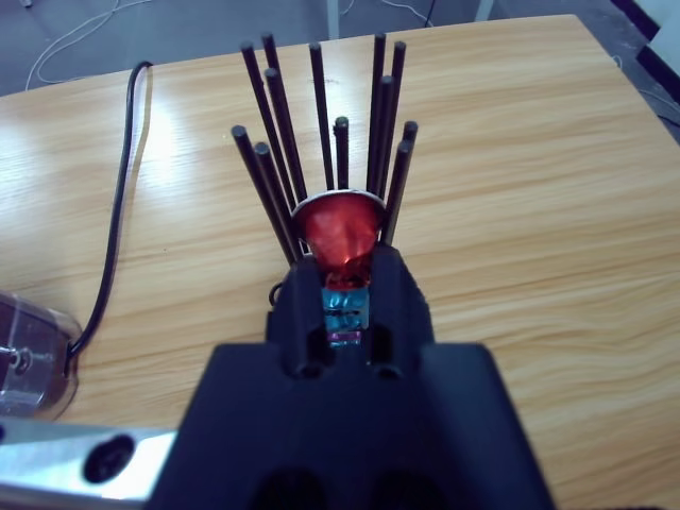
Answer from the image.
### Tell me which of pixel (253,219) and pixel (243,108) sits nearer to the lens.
pixel (253,219)

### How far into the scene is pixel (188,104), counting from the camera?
around 14.5 inches

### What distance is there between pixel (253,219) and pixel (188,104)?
around 7.3 inches

